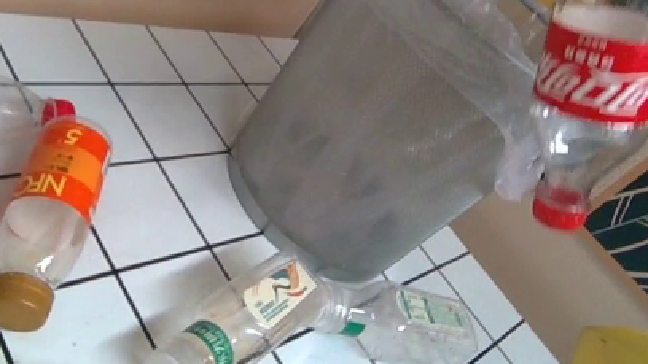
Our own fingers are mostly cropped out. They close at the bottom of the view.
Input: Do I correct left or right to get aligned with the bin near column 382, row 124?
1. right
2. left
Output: 1
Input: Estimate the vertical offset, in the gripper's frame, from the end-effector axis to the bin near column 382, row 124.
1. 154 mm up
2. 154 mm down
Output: 2
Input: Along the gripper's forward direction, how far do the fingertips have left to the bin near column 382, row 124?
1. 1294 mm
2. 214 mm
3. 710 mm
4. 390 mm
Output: 4
